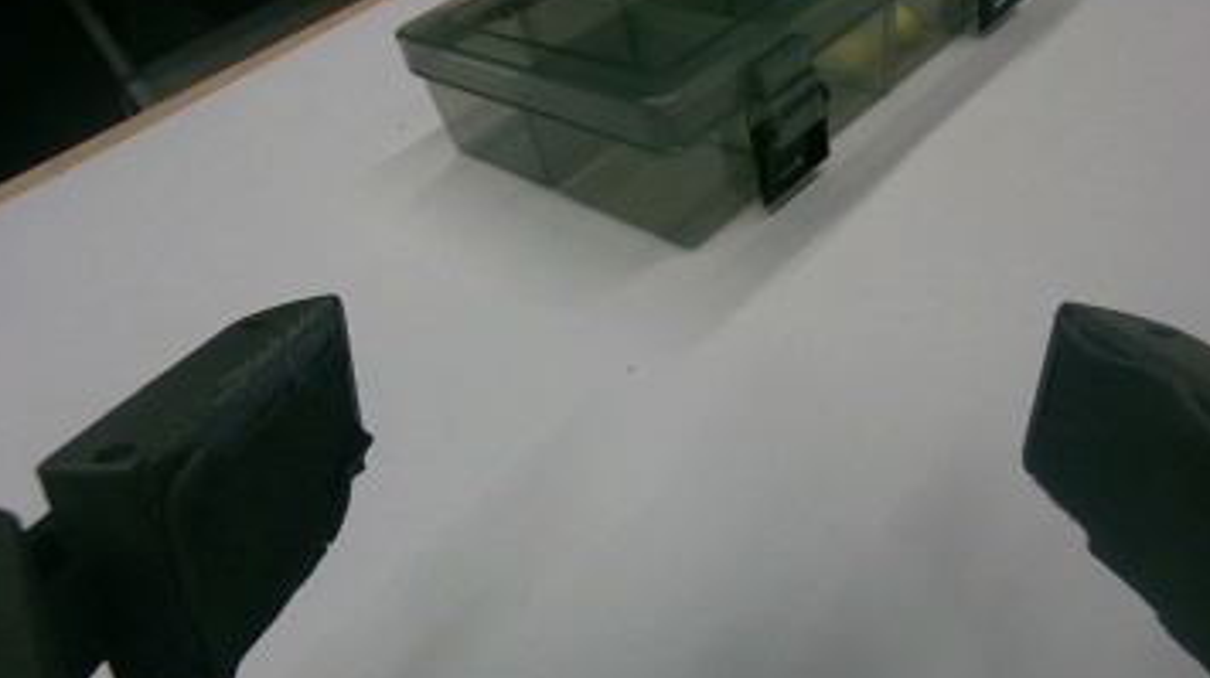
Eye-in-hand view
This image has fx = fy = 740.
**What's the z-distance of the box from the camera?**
Roughly 18.5 centimetres.

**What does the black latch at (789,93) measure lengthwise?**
Roughly 4.1 centimetres.

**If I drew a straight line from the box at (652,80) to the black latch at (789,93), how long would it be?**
Roughly 3.7 centimetres.

